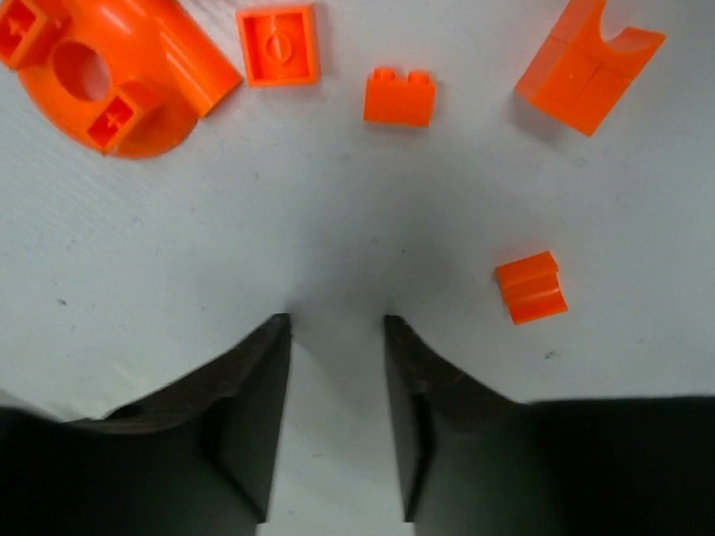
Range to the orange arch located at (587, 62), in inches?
3.7 in.
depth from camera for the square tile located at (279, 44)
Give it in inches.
4.0 in.
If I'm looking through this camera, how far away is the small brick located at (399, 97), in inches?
4.2 in.
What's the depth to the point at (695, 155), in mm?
116 mm.
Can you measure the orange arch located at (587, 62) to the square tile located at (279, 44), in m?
0.065 m.
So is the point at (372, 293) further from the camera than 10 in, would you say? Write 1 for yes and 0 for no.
0
